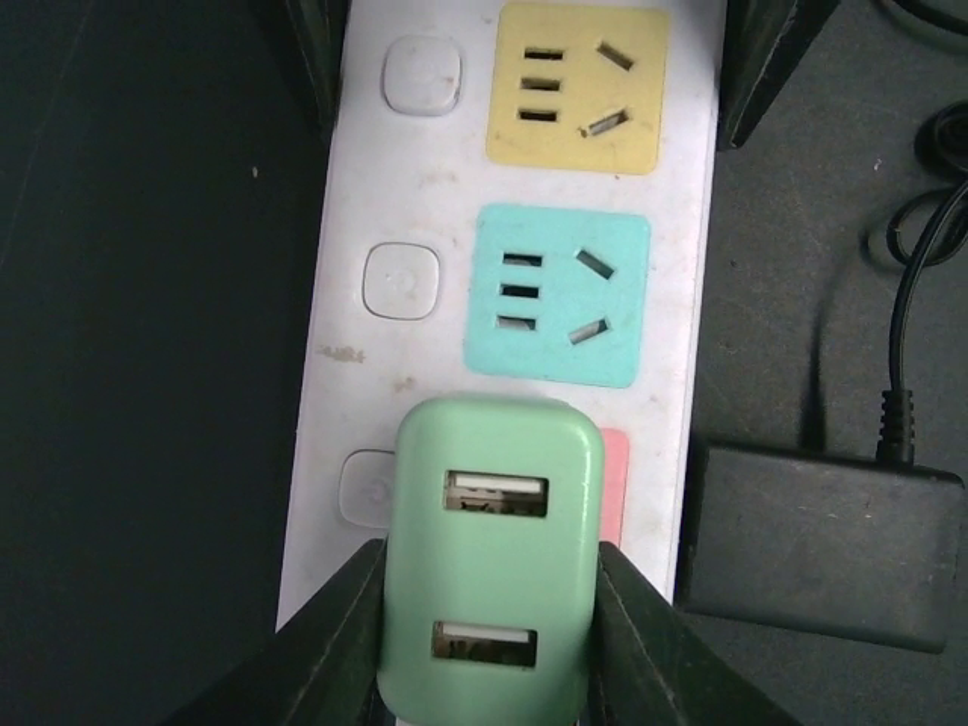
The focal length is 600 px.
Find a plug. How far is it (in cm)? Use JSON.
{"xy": [486, 560], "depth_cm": 7.9}
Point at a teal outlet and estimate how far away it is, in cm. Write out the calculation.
Location: (555, 295)
Opposite edges: (470, 286), (643, 303)
Size in the image = √((643 − 470)² + (303 − 286)²) = 174 px
Actual size ≈ 3.3 cm
Depth = focal length × actual size ÷ size in the image = 600 × 3.3 ÷ 174 = 11.4 cm
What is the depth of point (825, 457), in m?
0.129
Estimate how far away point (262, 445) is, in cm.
15.1
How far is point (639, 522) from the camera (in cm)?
11.2
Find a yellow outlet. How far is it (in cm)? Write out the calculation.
Location: (575, 88)
Opposite edges: (493, 79), (662, 94)
Size in the image = √((662 − 493)² + (94 − 79)²) = 170 px
Actual size ≈ 3.3 cm
Depth = focal length × actual size ÷ size in the image = 600 × 3.3 ÷ 170 = 11.6 cm
